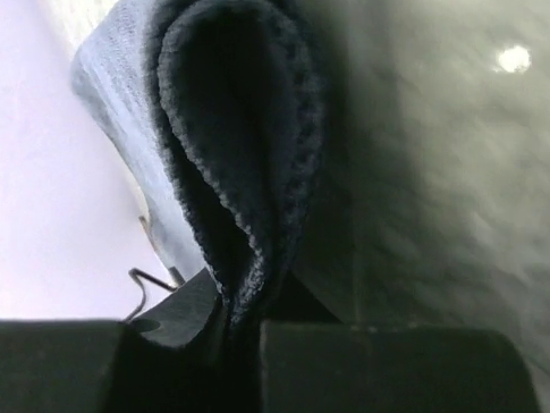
Prompt: Checking: how far is the spot at pixel (264, 239) from the spot at pixel (371, 215)?
[A] 8.6 cm [B] 4.5 cm [C] 2.3 cm
Response: [C]

Prompt: camera to the spot at pixel (375, 287) distance pls
[A] 67.9 cm [B] 36.7 cm [C] 19.9 cm [D] 10.7 cm
Response: [D]

Prompt: Estimate depth: the spot at pixel (253, 194).
[A] 8.5 cm [B] 5.9 cm [C] 4.1 cm [D] 2.9 cm
Response: [A]

Prompt: The spot at pixel (434, 187) vs the spot at pixel (371, 215), which is nearer the lens?
[A] the spot at pixel (371, 215) [B] the spot at pixel (434, 187)
Response: [B]

